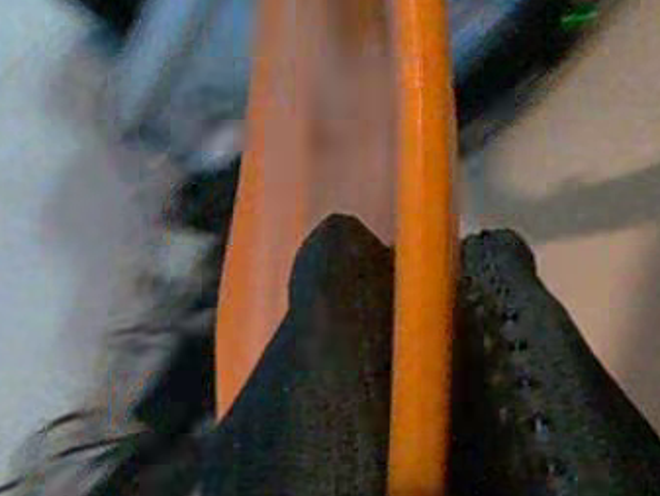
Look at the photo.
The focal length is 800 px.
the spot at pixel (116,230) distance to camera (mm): 830
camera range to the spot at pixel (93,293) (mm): 803
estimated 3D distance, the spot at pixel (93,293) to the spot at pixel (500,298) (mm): 775
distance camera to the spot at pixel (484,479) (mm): 65
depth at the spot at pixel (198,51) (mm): 697
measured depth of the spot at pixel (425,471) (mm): 63
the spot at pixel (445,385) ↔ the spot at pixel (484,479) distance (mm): 8
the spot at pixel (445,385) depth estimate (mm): 66
